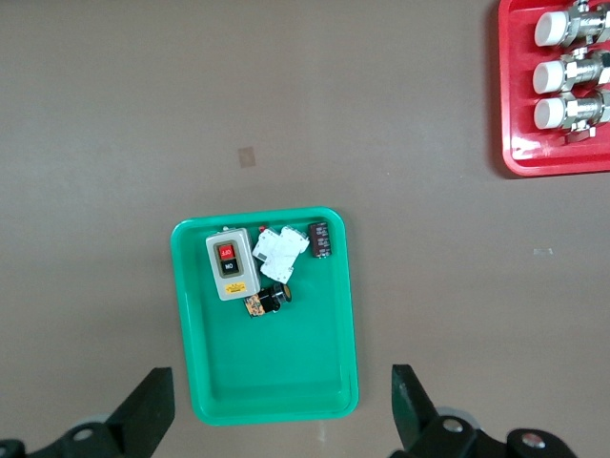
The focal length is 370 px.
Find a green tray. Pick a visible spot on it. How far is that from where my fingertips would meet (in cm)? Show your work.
Where the fingertips would meet: pixel (284, 372), depth ~ 16.4 cm
Green tray: pixel (276, 382), depth ~ 60.1 cm
Ahead = object depth - fingertip depth = 60.1 - 16.4 = 43.7 cm
Right of the fingertips ~ -4.0 cm
Down from the fingertips ~ 18.1 cm
Distance = sqrt(ahead**2 + right**2 + down**2) = sqrt(43.7**2 + (-4.0)**2 + 18.1**2) = 47.5 cm
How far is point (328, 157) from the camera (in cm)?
55.9
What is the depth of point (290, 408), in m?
0.585
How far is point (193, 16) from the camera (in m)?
0.544
